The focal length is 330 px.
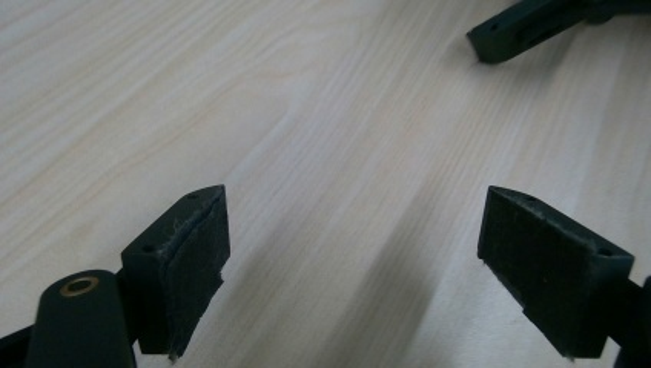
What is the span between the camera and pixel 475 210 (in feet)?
0.438

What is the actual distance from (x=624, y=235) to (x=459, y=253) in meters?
0.070

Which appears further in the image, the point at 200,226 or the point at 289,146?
the point at 289,146

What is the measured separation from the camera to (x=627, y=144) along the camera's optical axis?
15.3cm

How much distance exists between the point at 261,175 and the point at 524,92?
5.23 inches

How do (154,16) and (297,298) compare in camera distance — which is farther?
(154,16)

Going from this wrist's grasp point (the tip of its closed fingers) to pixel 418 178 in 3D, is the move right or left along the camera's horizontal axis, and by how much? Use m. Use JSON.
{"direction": "right", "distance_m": 0.029}

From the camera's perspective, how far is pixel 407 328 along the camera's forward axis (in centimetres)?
11.4

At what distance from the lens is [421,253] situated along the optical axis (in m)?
0.125

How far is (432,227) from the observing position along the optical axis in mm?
129

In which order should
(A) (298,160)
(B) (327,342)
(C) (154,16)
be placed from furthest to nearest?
(C) (154,16)
(A) (298,160)
(B) (327,342)

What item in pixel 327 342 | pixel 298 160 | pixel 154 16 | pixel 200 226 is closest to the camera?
pixel 200 226

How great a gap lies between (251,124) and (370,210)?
0.063m

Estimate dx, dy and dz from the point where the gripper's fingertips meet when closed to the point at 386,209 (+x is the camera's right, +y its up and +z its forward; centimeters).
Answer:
(1.4, -0.2, 1.8)

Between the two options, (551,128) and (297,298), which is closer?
(297,298)

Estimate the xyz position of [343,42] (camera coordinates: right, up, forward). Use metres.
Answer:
(0.009, 0.072, 0.168)

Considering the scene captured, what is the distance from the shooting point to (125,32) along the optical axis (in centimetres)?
16.1

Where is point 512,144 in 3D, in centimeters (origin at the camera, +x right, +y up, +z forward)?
(8.3, 1.8, 14.8)

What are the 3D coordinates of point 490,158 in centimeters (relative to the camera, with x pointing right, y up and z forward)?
(7.2, 1.1, 14.4)

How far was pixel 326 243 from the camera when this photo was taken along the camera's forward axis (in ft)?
0.406

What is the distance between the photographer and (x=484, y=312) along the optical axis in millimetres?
117

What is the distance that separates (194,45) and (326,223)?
0.109 metres

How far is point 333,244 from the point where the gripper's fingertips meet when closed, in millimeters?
19

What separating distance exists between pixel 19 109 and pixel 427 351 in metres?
0.187

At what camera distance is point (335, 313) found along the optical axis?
11.4cm

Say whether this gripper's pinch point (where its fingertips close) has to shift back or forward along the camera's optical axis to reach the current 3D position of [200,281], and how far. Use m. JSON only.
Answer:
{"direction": "back", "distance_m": 0.036}

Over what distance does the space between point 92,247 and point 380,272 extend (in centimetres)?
10.3
